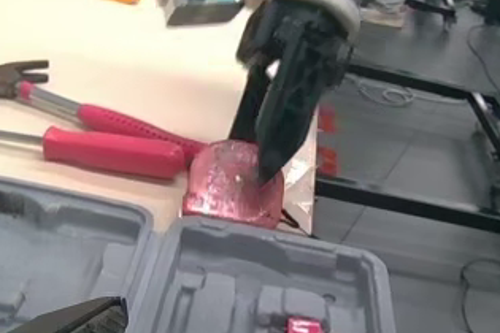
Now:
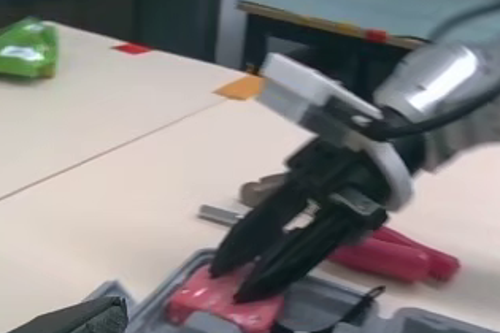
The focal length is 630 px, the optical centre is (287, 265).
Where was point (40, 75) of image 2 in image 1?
out of view
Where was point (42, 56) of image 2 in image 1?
out of view
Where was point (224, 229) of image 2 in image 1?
out of view
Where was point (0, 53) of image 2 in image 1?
out of view
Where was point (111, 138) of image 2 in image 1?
out of view
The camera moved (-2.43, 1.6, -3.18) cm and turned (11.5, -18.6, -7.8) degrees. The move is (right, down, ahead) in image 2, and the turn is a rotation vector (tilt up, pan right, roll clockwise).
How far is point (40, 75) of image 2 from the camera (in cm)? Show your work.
In image 1: out of view, so can't triangulate
Depth ≈ 69.5 cm
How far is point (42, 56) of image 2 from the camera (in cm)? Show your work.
In image 1: out of view, so can't triangulate
Depth ≈ 68.1 cm
